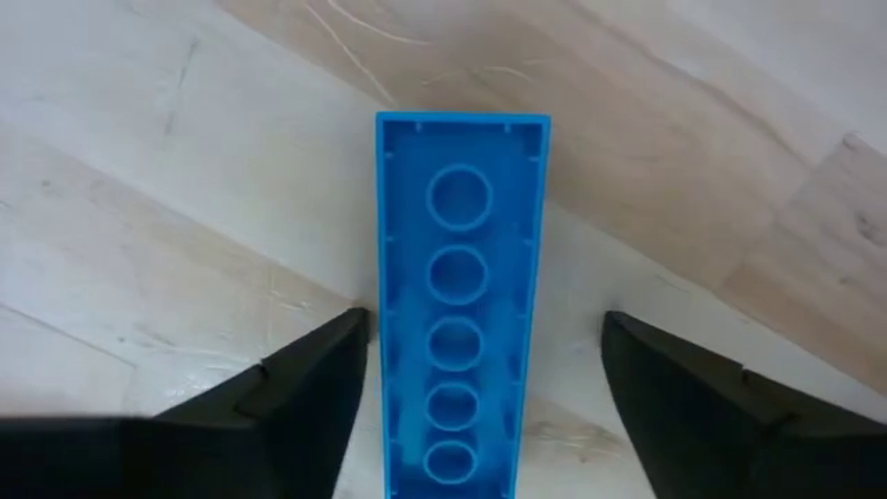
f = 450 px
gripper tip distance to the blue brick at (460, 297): 3 cm
